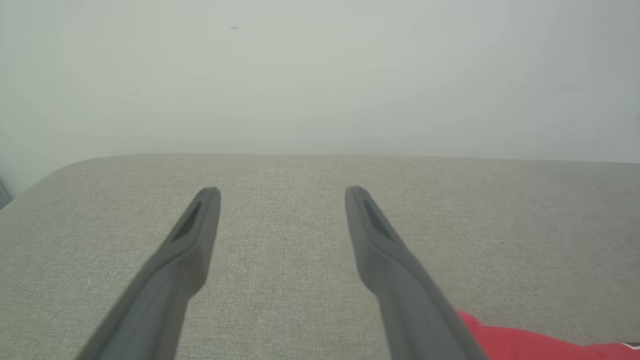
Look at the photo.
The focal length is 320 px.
The point at 242,131 sits 672 mm from the camera.
From the viewpoint of this photo, the point at 128,30 is 553 mm away.
Judging by eye, the point at 56,233 is 318 mm from the camera.
From where the picture was taken, the point at 625,268 is about 306 mm away.
The camera is separated from the point at 394,50 by 595 mm.
In camera coordinates, the point at 217,106 has a depth of 641 mm.
From the lens, the point at 555,10 is about 570 mm away.
The distance separating the point at 217,106 and the point at 394,50 is roughly 364 mm.
